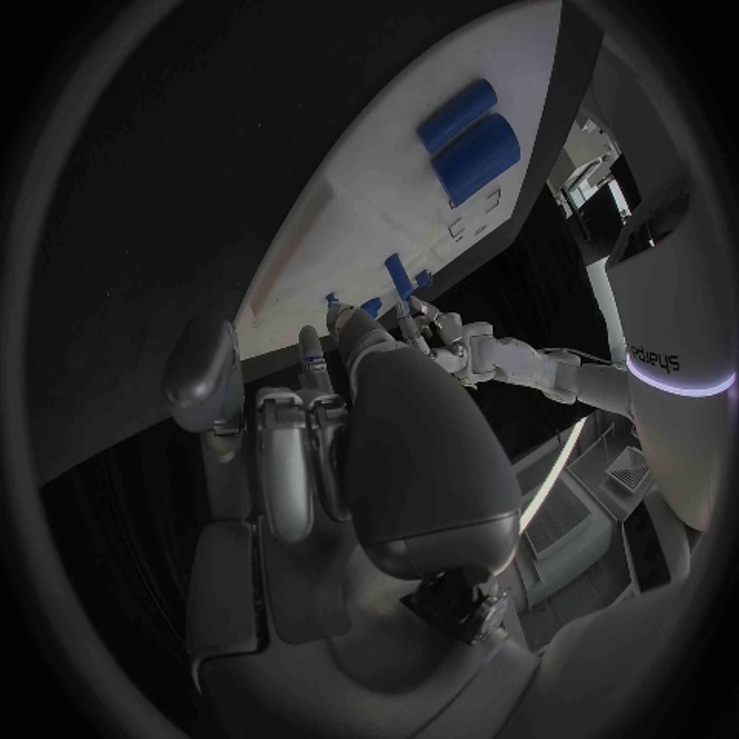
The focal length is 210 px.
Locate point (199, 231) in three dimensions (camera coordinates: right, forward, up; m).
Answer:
(-0.081, 0.074, 0.054)

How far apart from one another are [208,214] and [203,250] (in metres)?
0.020

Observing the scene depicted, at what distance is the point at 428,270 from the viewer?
338 mm

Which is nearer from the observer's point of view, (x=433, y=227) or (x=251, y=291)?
(x=251, y=291)

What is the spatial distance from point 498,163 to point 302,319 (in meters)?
0.231

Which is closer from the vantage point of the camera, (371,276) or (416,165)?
(416,165)

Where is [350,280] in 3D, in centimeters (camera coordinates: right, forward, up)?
(-1.4, 19.5, 6.9)

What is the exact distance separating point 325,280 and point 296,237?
0.197 feet

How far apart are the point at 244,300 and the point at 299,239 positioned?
0.226ft

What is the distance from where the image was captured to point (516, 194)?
224 mm

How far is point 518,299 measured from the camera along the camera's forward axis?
118.3 cm

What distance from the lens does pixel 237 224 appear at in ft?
0.283

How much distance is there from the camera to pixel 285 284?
0.131 meters

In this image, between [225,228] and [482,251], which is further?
[482,251]

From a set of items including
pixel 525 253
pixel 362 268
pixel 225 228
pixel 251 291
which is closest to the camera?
pixel 225 228

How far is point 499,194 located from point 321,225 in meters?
0.184

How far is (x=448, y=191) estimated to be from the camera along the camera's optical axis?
0.358ft

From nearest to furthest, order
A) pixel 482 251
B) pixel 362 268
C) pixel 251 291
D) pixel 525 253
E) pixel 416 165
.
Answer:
pixel 416 165 < pixel 251 291 < pixel 362 268 < pixel 482 251 < pixel 525 253

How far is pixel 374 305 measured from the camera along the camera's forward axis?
13.32 inches

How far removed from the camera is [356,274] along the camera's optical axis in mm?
191

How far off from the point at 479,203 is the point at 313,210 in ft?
0.567

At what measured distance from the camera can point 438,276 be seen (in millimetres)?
447

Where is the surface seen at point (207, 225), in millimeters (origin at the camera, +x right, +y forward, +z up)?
(-76, 75, 56)
